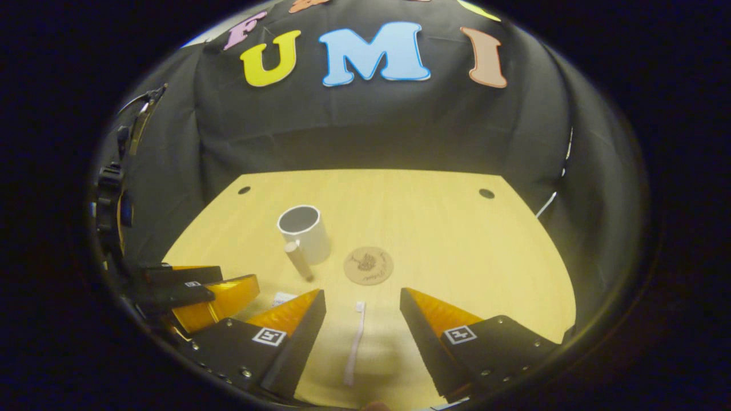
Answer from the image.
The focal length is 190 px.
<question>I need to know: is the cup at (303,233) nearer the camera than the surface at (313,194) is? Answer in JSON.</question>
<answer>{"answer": true}</answer>
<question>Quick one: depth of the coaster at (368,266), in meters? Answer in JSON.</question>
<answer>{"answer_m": 0.282}</answer>
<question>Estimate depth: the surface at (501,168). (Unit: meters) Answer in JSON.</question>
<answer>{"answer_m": 0.532}</answer>
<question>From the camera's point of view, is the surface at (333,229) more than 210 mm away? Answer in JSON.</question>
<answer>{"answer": true}</answer>
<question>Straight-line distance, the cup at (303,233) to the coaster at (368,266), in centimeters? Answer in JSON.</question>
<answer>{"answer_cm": 12.0}</answer>
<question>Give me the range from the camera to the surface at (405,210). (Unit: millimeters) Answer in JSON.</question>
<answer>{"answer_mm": 419}</answer>
